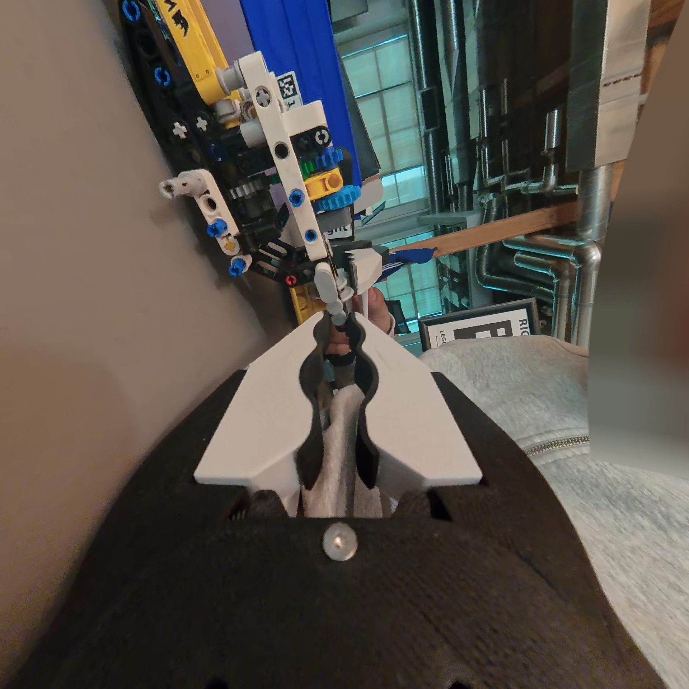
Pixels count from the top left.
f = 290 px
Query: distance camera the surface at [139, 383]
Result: 3.1 inches
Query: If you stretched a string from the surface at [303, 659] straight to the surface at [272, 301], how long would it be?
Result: 7.6 inches
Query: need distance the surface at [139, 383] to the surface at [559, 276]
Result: 124.6 inches
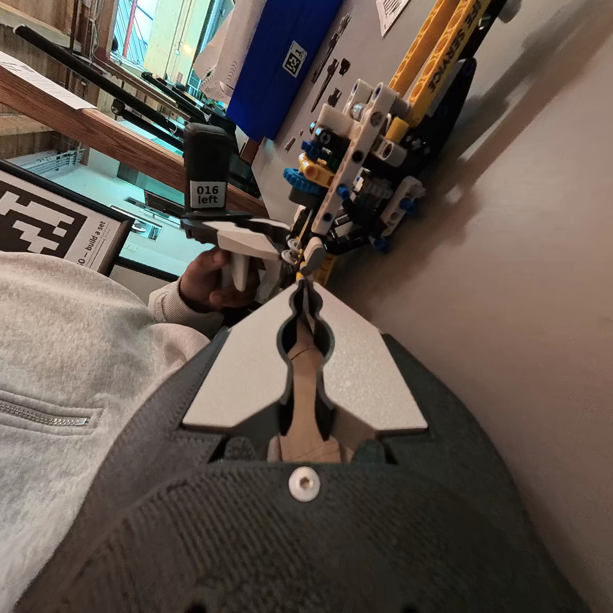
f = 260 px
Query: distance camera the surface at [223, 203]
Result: 12.2 inches
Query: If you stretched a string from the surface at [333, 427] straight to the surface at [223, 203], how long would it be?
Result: 12.0 inches
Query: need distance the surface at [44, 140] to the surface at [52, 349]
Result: 256.2 inches
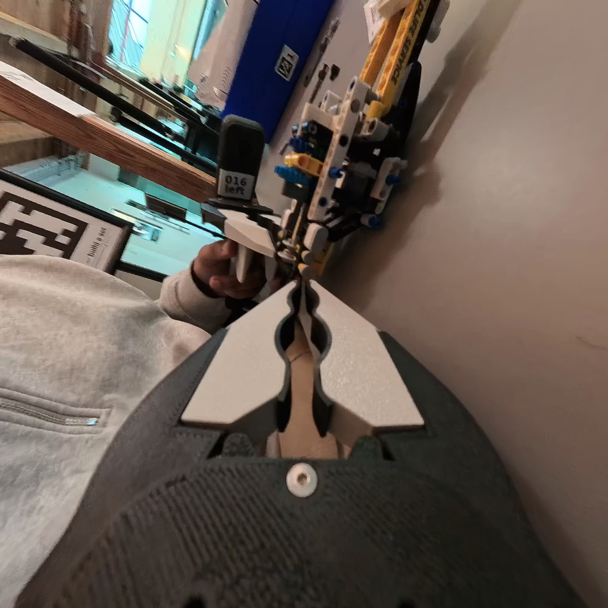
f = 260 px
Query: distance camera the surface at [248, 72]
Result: 18.0 inches
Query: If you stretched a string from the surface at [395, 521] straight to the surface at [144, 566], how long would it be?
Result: 1.6 inches
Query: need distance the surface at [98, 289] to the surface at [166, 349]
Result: 4.7 inches
